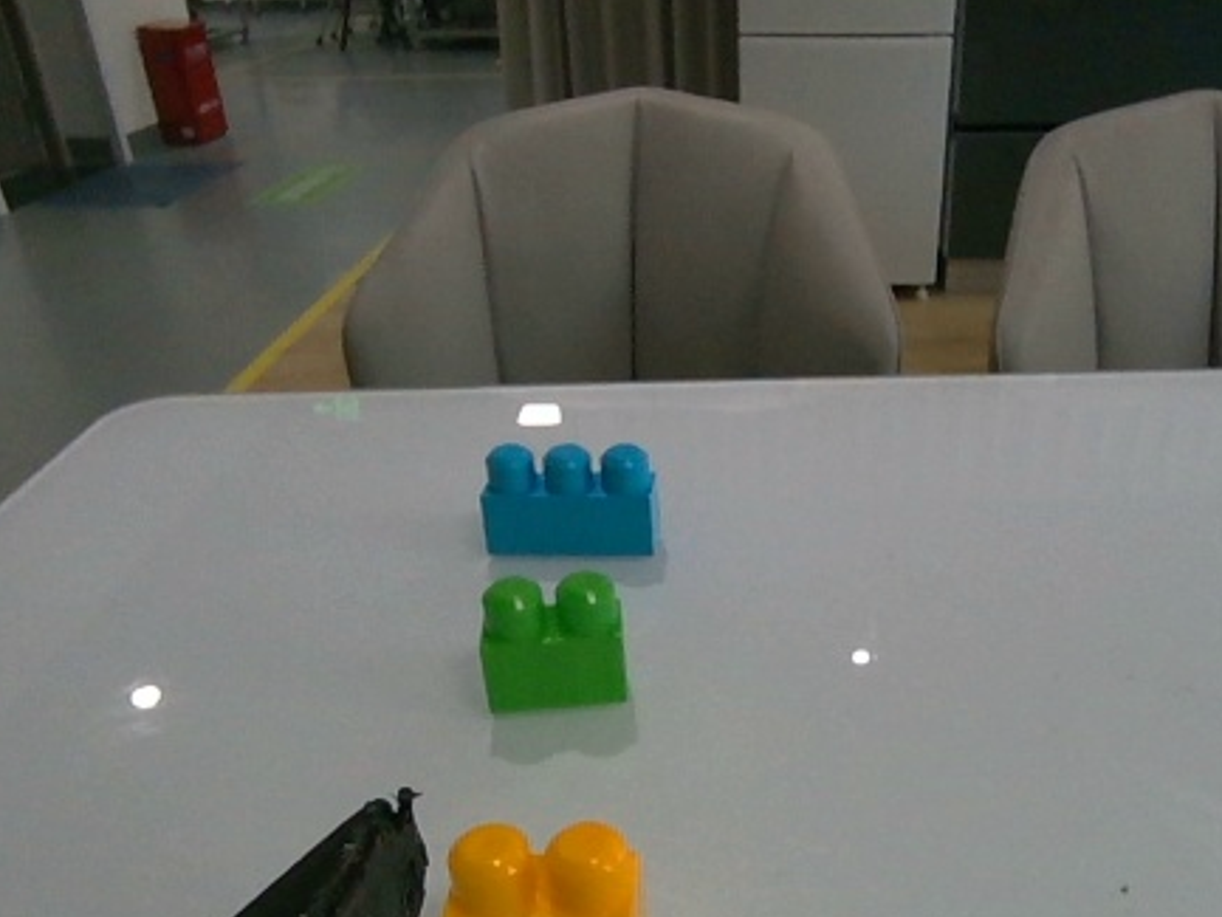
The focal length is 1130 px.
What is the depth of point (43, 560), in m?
0.660
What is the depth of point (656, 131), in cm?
100.1
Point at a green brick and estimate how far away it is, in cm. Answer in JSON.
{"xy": [551, 641], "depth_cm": 49.9}
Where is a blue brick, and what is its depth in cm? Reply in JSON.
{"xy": [568, 498], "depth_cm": 62.1}
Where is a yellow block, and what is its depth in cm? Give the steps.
Position in the image: (546, 912)
Opposite edges: (443, 915), (641, 909)
Size in pixels = √((641 - 443)² + (915 - 909)²) = 198 px
Actual size ≈ 6.5 cm
Depth = focal length × actual size / size in pixels = 1130 × 6.5 / 198 = 37.1 cm
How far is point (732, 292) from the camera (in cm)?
102.0
